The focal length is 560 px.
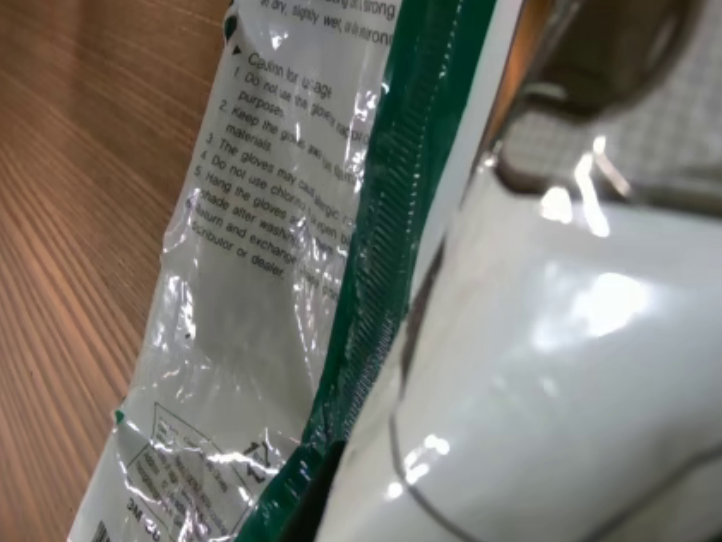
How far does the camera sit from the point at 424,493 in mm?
62

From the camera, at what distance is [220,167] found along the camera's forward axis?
143 millimetres

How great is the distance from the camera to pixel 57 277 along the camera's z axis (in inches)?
8.09

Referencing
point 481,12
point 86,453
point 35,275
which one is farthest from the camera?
point 35,275

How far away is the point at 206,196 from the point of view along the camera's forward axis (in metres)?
0.145

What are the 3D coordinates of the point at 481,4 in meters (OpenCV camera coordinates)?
(0.021, -0.046, 0.095)

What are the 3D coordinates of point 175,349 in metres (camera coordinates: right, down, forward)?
(-0.049, 0.021, 0.150)

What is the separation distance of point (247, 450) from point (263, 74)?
0.088 metres

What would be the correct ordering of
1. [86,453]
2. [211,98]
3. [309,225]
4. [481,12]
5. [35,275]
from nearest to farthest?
[481,12], [309,225], [211,98], [86,453], [35,275]

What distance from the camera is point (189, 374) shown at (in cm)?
14.5

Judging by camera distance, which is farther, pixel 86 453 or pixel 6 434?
pixel 6 434

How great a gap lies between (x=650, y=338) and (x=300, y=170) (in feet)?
0.282

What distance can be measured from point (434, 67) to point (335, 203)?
3.4cm

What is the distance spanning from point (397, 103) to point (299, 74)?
1.18 inches

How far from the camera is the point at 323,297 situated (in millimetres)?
118

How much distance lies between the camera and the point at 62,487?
0.193 metres

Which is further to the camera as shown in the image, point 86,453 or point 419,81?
point 86,453

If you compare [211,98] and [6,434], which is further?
[6,434]

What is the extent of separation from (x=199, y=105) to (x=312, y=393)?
8.5 centimetres

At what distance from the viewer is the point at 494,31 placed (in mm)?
93

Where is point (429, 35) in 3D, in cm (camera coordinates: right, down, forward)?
(1.3, -4.4, 10.3)

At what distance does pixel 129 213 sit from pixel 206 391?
6.7 cm

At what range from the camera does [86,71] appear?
200mm
